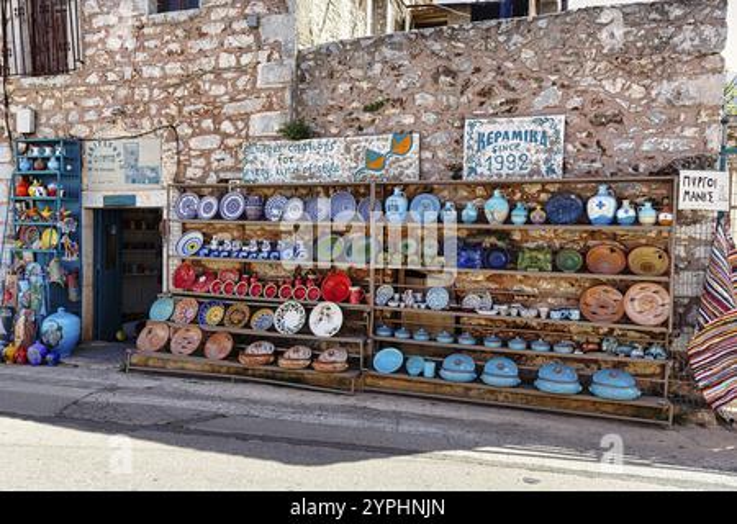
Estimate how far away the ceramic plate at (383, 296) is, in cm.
568.8
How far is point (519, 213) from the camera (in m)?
5.188
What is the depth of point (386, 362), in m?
5.520
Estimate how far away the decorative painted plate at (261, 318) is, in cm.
606.2
